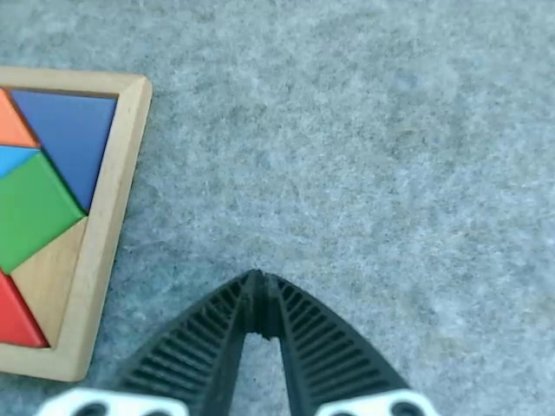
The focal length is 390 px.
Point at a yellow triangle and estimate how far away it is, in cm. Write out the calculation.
Location: (43, 279)
Edge pixels: (15, 269), (71, 283)
Size in the image = √((71 − 15)² + (283 − 269)²) = 58 px
Physical size ≈ 2.2 cm
Depth = focal length × physical size / size in the image = 390 × 2.2 / 58 = 14.8 cm
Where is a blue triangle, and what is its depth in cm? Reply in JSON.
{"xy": [70, 125], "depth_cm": 16.0}
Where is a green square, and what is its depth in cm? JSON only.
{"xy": [39, 208], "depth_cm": 14.9}
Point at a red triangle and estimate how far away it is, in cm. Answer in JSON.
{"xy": [20, 329], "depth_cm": 13.9}
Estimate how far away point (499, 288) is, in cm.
14.0
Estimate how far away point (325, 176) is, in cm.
15.5
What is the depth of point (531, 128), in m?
0.153
